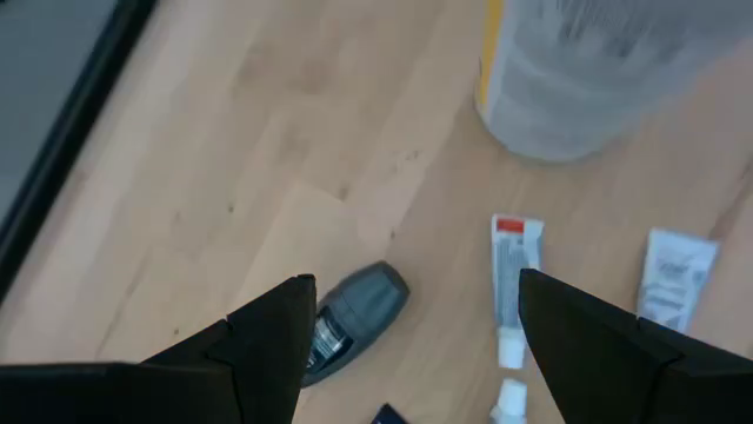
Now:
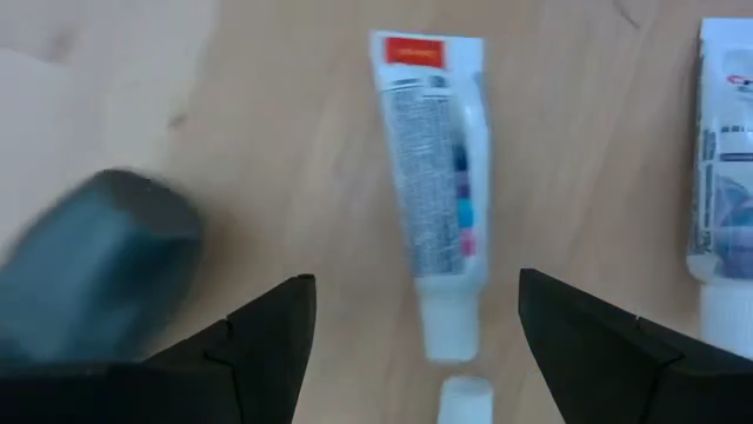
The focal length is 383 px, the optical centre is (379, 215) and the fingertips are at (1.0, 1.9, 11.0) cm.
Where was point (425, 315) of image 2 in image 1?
[500, 344]
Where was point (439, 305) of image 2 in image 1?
[507, 341]
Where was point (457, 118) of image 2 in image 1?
[526, 261]
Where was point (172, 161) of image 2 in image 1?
[388, 250]
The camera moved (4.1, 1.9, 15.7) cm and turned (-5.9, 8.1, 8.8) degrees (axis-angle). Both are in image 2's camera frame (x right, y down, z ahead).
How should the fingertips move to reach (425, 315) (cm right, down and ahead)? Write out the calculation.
Match in image 1: (500, 344)
Lens distortion: small
With the camera's turn undone = (500, 344) rotated by (5.9, -8.1, -8.8) degrees = (455, 283)
Parallax in y = 283 − 315 = -32 px
Pixels from centre = 283 − 215 = 68 px
Depth = (focal length × move down − pixels from centre × move ahead) ÷ parallax = (383 × 1.9 − 68 × 15.7) ÷ (-32) = (727.7 − 1067.6) ÷ (-32) = -339.9 ÷ (-32) = 10.6 cm
Right of the camera = (x − centre x) × depth ÷ focal length = (425 − 379) × 10.6 ÷ 383 = 1.3 cm
Down from the camera = (y − centre y) × depth ÷ focal length = (315 − 215) × 10.6 ÷ 383 = 2.8 cm
From the fingertips = (right, down, depth) − fingertips = (1.3, 2.8, 10.6) − (1.0, 1.9, 11.0) = (0.3, 0.9, -0.4) cm
Between the fingers? yes
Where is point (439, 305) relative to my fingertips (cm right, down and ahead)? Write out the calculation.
Match in image 1: (507, 341)
Lens distortion: small
With the camera's turn undone = (507, 341) rotated by (5.9, -8.1, -8.8) degrees = (460, 279)
Parallax in y = 279 − 305 = -26 px
Pixels from centre = 279 − 215 = 64 px
Depth = (focal length × move down − pixels from centre × move ahead) ÷ parallax = (383 × 1.9 − 64 × 15.7) ÷ (-26) = (727.7 − 1004.8) ÷ (-26) = -277.1 ÷ (-26) = 10.7 cm
Right of the camera = (x − centre x) × depth ÷ focal length = (439 − 379) × 10.7 ÷ 383 = 1.7 cm
Down from the camera = (y − centre y) × depth ÷ focal length = (305 − 215) × 10.7 ÷ 383 = 2.5 cm
From the fingertips = (right, down, depth) − fingertips = (1.7, 2.5, 10.7) − (1.0, 1.9, 11.0) = (0.7, 0.6, -0.3) cm
Between the fingers? yes
